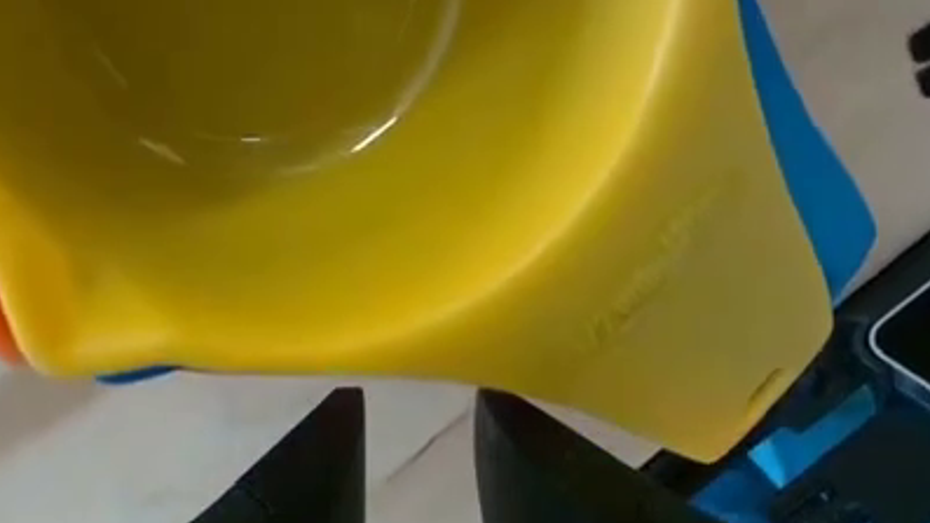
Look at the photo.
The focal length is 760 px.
to reach the handle root at pixel column 636, row 369 do the jaws go right? -> Yes.
In the camera on the hand, the handle root at pixel column 636, row 369 is how much up or down from the gripper center line? -> 1.5 centimeters up.
What depth would a depth sensor at the camera report for the handle root at pixel column 636, row 369? -> 9.3 centimeters.
